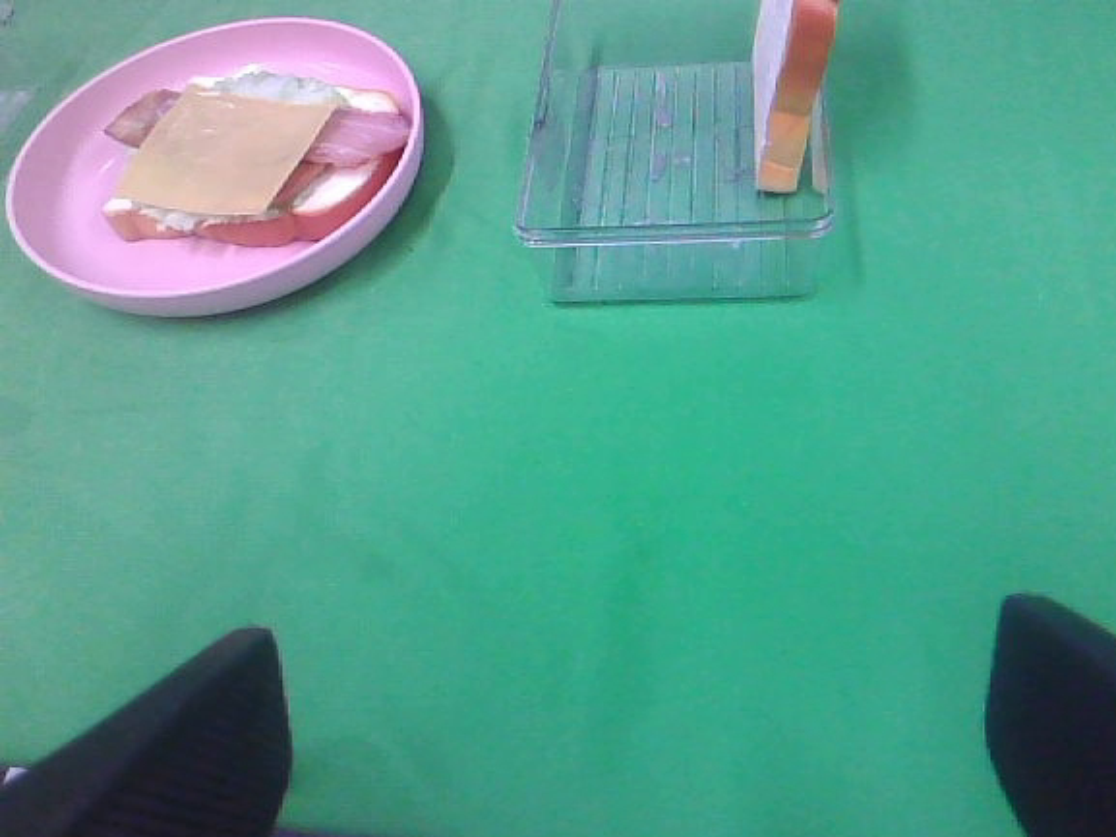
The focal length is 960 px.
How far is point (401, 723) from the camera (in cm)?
33.2
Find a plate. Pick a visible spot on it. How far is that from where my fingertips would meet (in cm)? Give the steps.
Where the fingertips would meet: pixel (620, 681), depth ≈ 12.0 cm
Plate: pixel (66, 169), depth ≈ 50.3 cm
Ahead = object depth - fingertip depth = 50.3 - 12.0 = 38.3 cm
Right of the fingertips ≈ -28.5 cm
Down from the fingertips ≈ -16.6 cm
Straight-line distance = sqrt(ahead^2 + right^2 + down^2) = sqrt(38.3^2 + (-28.5)^2 + (-16.6)^2) = 50.5 cm
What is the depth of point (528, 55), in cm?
53.9
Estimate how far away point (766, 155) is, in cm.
43.7
